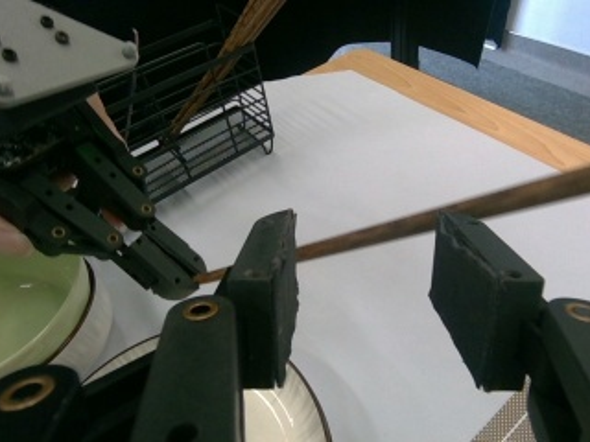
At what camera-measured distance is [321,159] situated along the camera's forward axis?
0.44 meters

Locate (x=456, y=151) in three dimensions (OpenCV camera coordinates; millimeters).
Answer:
(171, -73, 410)

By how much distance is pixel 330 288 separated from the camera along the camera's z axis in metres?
0.33

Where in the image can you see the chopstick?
(495, 197)

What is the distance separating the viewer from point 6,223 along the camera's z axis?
0.19 metres

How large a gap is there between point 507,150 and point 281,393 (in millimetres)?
327

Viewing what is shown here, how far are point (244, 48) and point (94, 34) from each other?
0.21 m

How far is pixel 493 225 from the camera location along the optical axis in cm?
33.8

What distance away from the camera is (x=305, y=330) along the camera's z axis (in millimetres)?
307

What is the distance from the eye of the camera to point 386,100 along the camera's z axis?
49.5 centimetres

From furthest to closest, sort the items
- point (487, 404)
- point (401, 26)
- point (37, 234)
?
point (401, 26)
point (487, 404)
point (37, 234)

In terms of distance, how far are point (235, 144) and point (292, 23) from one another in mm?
1031

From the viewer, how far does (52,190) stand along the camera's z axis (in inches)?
7.48

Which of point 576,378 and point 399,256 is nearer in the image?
point 576,378

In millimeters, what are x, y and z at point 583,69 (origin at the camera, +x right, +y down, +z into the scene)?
(1151, -608, 1488)

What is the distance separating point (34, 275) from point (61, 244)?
0.16 metres

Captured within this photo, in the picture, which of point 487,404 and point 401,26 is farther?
point 401,26

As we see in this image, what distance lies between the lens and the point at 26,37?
5.89 inches
